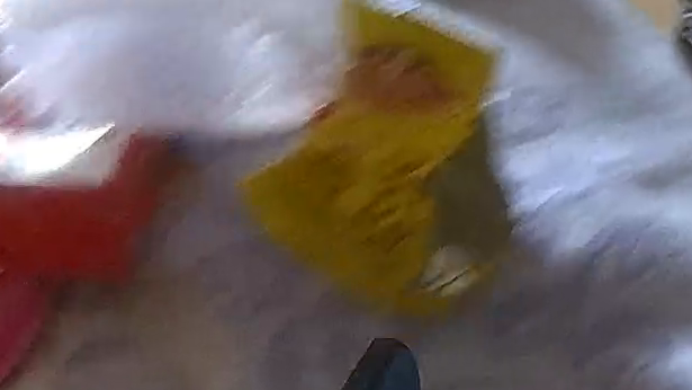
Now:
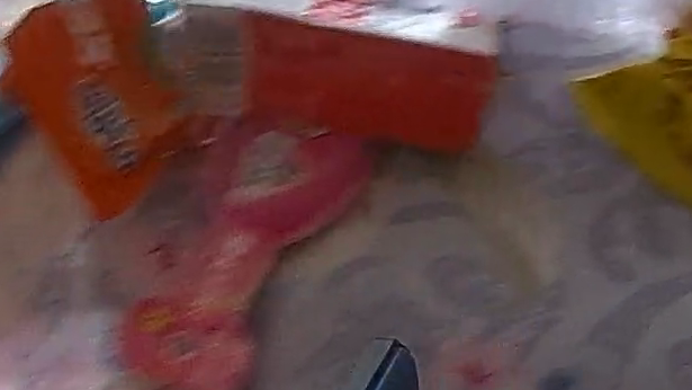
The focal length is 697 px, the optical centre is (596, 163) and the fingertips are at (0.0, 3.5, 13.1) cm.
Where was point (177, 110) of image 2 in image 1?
out of view
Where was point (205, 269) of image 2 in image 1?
out of view
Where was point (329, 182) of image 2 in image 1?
[3, 331]
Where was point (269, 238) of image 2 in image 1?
out of view
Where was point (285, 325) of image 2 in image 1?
out of view
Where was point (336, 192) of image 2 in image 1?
[12, 340]
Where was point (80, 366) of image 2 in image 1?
out of view
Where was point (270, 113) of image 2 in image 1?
out of view
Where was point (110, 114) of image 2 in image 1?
out of view
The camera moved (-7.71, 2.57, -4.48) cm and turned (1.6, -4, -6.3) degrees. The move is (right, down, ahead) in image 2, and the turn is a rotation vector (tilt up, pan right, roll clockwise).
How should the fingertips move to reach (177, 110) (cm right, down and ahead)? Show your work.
Same point in image 1: out of view, so can't triangulate
Depth by eye: about 16.6 cm
Right of the camera: about -11.5 cm
Down from the camera: about -1.5 cm
From the fingertips = (right, down, depth) - fingertips = (-11.5, -1.5, 16.6) - (0.0, 3.5, 13.1) = (-11.5, -5.0, 3.5) cm
Would the fingertips close on that exact spot? no
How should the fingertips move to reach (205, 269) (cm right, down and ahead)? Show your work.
Same point in image 1: out of view, so can't triangulate
Depth by eye: about 16.0 cm
Right of the camera: about -10.2 cm
Down from the camera: about 2.8 cm
From the fingertips = (right, down, depth) - fingertips = (-10.2, 2.8, 16.0) - (0.0, 3.5, 13.1) = (-10.2, -0.7, 2.9) cm
Would the fingertips close on that exact spot? no
